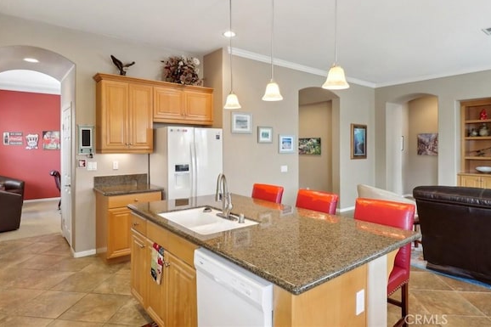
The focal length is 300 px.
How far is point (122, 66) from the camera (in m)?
3.957
